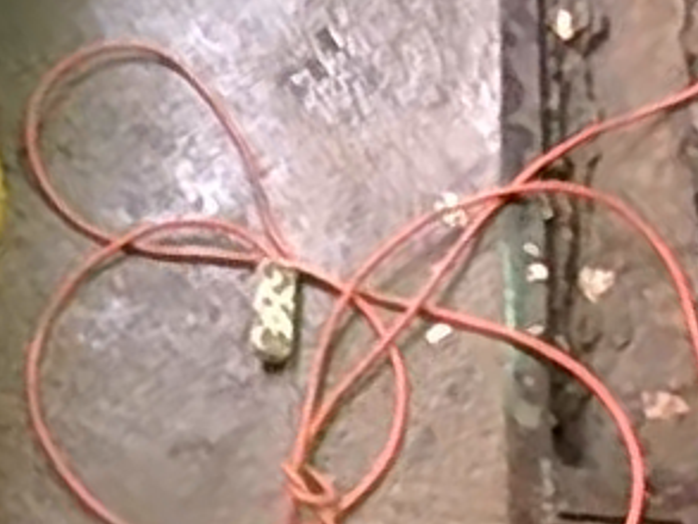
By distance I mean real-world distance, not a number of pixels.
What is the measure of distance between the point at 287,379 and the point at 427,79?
44.1 cm

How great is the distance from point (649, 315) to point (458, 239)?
23.1cm

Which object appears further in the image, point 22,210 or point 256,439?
point 22,210

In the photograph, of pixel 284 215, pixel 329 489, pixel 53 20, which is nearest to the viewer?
pixel 329 489

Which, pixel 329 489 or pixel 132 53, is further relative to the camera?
pixel 132 53

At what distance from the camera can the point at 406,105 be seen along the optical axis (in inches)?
70.69

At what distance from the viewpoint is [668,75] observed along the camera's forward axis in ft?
6.077

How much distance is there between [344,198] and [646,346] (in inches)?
15.13

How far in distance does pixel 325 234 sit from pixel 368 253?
0.059m

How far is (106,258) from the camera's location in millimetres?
1731

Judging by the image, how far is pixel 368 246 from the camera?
169.1cm

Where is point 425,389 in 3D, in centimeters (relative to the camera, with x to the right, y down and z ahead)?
(8.1, 13.5, 158.3)

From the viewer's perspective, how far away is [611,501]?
1522 mm

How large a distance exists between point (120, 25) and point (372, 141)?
1.284 feet

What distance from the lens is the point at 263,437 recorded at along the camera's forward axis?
1564 mm

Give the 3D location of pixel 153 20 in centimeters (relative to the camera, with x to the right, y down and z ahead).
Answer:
(-25.2, -31.1, 191.0)

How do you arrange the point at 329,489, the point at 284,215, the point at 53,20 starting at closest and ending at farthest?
the point at 329,489 → the point at 284,215 → the point at 53,20

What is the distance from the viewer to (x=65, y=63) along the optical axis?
185.1 cm

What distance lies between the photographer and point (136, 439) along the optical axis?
1592 mm

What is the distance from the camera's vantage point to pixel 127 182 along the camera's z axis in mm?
1780

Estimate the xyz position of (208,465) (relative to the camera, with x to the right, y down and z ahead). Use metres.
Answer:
(-0.147, 0.213, 1.555)

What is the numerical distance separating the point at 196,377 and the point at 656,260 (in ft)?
1.752
